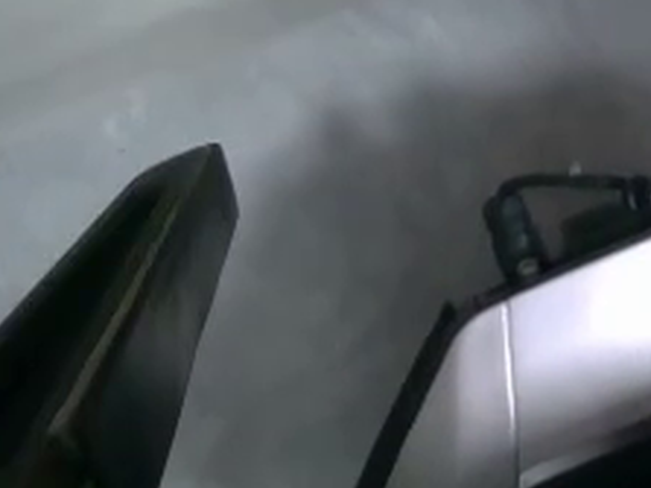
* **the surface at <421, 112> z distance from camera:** 28 in.
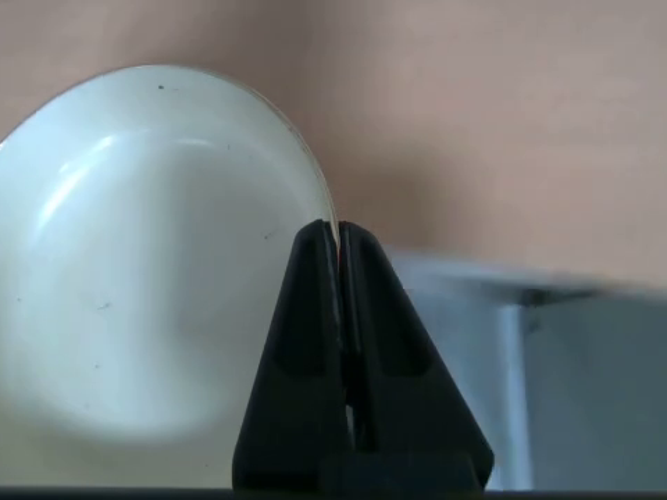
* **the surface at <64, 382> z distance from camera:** 6 in.
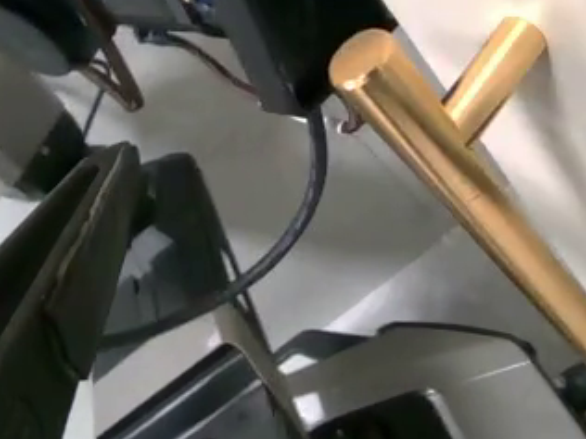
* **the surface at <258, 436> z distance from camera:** 18 in.
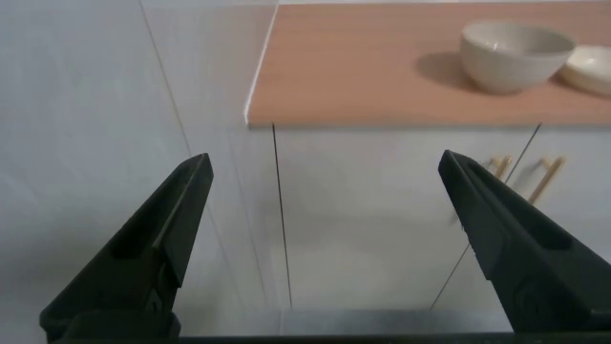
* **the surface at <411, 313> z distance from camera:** 37 in.
